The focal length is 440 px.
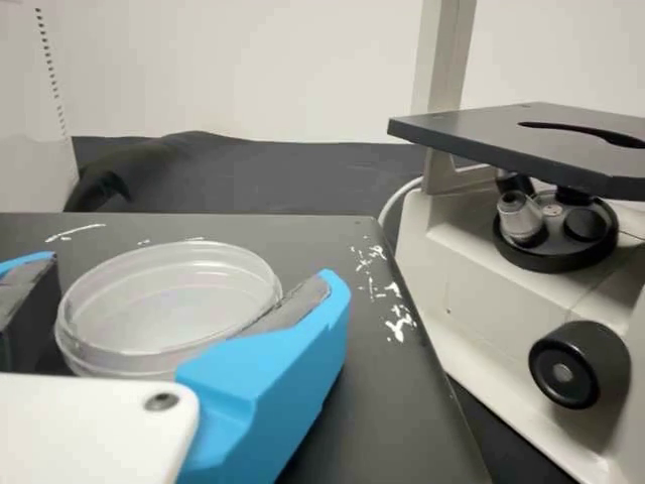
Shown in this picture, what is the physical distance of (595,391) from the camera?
21.2cm

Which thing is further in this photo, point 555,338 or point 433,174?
point 433,174

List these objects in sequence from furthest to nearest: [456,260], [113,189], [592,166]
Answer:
[113,189] → [456,260] → [592,166]

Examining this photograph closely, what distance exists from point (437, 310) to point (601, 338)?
0.126 metres

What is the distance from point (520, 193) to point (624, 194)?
0.070 meters

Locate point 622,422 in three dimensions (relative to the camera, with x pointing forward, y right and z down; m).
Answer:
(0.230, 0.158, 0.093)

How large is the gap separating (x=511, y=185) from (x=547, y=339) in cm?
10.4

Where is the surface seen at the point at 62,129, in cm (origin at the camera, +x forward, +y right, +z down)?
(51.2, -29.4, -13.1)

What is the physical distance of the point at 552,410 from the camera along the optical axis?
0.861ft

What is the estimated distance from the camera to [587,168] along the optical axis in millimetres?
202

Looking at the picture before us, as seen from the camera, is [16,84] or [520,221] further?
[16,84]

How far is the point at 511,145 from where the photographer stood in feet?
0.784

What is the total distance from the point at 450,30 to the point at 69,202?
447mm

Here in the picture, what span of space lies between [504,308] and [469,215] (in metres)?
0.089

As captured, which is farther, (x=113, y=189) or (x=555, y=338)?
(x=113, y=189)

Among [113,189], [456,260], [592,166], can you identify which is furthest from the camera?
[113,189]

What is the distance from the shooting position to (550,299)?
0.255 meters

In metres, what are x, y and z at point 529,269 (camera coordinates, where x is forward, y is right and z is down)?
(0.277, 0.133, 0.017)

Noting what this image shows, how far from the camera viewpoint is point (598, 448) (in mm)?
242

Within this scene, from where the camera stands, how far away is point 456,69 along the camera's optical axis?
37.3cm

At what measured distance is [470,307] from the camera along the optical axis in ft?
1.010

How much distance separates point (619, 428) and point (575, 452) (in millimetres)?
27

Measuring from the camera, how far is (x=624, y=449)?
229mm
